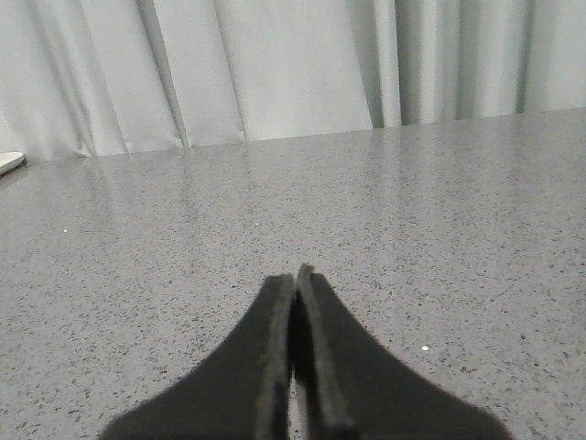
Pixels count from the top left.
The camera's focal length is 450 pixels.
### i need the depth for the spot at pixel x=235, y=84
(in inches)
26.1 in

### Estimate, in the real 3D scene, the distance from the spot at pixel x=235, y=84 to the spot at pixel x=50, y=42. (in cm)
26.3 cm

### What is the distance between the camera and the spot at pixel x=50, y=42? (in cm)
63.8 cm

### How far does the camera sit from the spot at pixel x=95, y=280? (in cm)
33.2 cm

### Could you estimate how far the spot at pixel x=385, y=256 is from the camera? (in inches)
12.6 in

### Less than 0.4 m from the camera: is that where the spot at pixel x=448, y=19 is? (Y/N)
N

